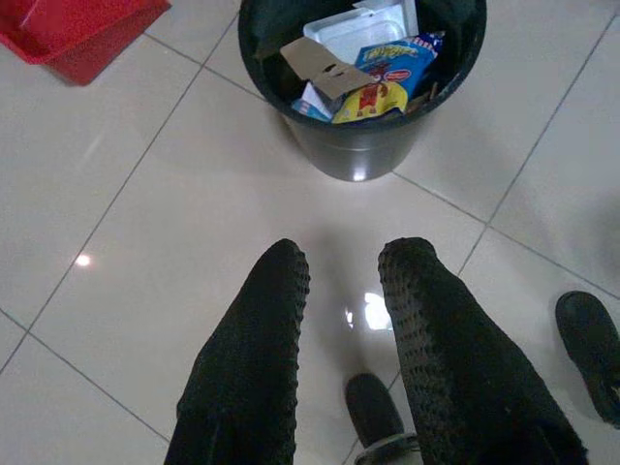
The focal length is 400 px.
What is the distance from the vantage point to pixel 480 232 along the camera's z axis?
0.623 m

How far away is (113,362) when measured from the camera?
653mm

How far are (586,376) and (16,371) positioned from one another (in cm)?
92.1

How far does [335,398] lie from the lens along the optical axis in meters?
0.615

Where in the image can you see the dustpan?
(82, 33)

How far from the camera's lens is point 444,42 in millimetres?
460

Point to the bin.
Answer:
(360, 145)

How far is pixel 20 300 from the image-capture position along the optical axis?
0.698 meters

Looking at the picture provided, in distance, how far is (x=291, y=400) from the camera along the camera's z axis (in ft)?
0.226

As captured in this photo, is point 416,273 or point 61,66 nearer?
point 416,273

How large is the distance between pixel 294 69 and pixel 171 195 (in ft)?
1.059

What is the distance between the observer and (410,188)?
0.643 metres

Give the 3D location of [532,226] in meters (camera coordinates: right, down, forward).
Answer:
(0.345, -0.013, 0.616)

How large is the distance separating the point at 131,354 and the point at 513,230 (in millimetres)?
654

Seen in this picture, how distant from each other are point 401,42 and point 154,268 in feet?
1.692

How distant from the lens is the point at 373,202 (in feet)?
2.122

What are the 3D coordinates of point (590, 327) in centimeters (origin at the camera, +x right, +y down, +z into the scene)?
(40.1, 13.5, 56.5)
